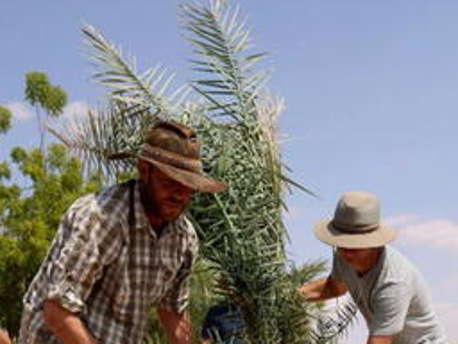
Of the straw hat at [355, 223] and the point at [115, 253], the one nearer the lens is the point at [115, 253].
The point at [181, 140] lies at roughly 3.5m from the camera.
From where the picture was taken, the point at [231, 271] is about 4.2m away.
In camera coordinates, the point at [126, 135] has a depth of 4.7m.
